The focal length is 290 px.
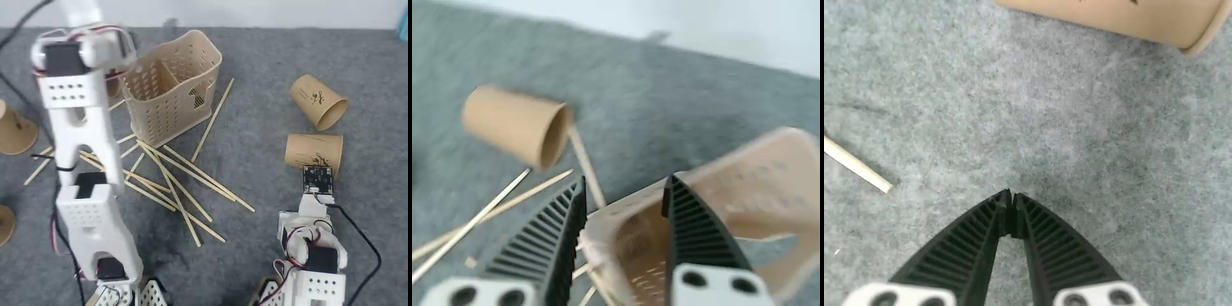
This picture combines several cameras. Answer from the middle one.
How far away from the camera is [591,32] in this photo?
37.2 centimetres

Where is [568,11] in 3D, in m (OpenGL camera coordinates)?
(-0.061, 0.186, -0.373)

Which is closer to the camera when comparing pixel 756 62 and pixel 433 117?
pixel 433 117

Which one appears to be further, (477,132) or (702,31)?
(702,31)

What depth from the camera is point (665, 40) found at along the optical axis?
1.262 feet

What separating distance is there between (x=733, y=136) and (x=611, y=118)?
0.481 feet

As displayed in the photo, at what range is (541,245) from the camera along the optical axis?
0.091m

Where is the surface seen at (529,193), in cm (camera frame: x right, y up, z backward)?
(-9.1, -4.0, -30.6)

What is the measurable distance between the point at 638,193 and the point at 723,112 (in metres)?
0.149

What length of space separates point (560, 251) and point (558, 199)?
2.7 cm

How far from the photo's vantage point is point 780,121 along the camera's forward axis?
0.353 m

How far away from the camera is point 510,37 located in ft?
1.175

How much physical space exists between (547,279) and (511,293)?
0.034 feet

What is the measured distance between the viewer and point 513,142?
0.895ft

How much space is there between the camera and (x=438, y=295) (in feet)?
0.225

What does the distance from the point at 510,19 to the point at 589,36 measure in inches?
3.96

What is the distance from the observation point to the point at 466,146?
0.314 meters

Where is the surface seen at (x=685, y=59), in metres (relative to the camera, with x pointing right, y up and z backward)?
(0.089, 0.122, -0.369)

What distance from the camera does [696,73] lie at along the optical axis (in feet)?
1.195

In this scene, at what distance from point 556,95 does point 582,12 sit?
4.77 inches
